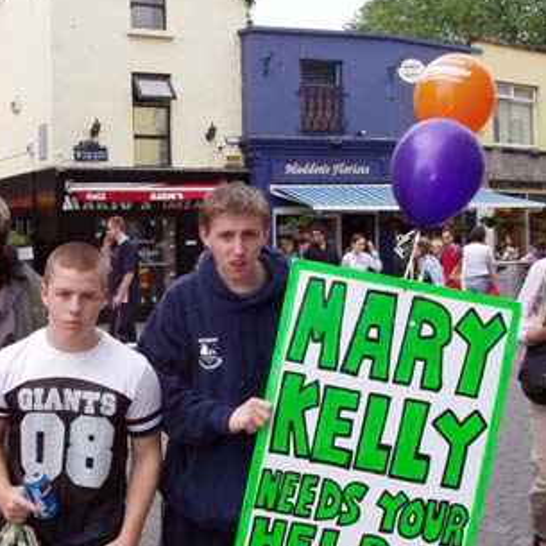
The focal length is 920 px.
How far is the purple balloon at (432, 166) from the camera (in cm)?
269.9
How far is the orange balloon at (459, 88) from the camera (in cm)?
288.9
